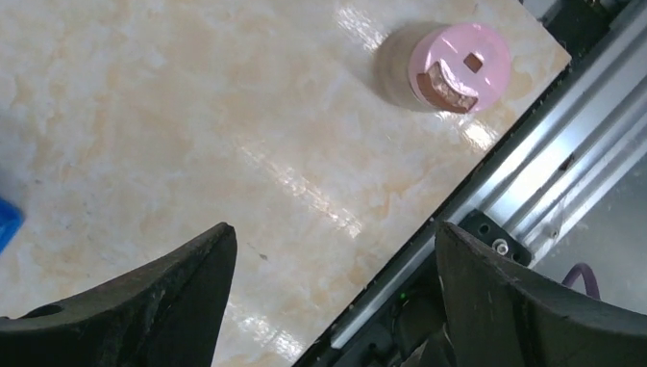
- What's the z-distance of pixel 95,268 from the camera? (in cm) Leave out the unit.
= 35.2
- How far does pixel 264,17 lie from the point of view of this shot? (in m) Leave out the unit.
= 0.301
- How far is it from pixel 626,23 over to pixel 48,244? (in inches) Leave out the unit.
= 19.4
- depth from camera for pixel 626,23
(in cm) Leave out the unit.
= 30.9
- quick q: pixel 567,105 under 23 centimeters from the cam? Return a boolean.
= False
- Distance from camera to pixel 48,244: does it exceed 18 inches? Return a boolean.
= False
